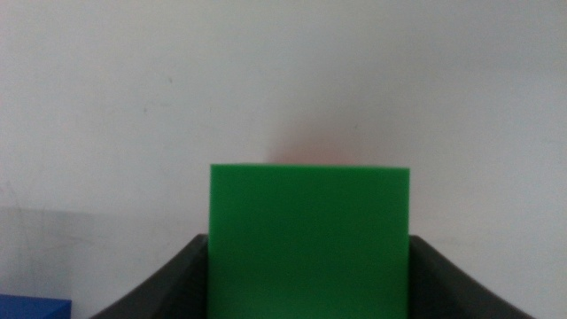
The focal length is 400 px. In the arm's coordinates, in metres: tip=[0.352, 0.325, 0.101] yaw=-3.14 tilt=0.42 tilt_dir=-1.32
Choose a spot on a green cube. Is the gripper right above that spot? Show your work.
Green cube: pixel (309, 239)
Spot straight below the gripper: (306, 265)
Error right in the picture ≈ 0.002 m
Error up in the picture ≈ 0.010 m
Picture right, in the arm's axes = (cos(yaw), sin(yaw)) = (cos(-3.14), sin(-3.14)) = (-1.000, -0.002)
Picture up, in the arm's axes = (-sin(yaw), cos(yaw)) = (0.002, -1.000)
Move = error right · picture right + error up · picture up = 0.002 · (-1.000, -0.002) + 0.010 · (0.002, -1.000) = (-0.002, -0.010) m
Target = tip + move = (0.352, 0.325) + (-0.002, -0.010) = (0.350, 0.315) m
Length of the move = √((-0.002)² + (-0.010)²) = 0.010 m
Lined up (within 0.02 m)? 0.010 < 0.02, so yes
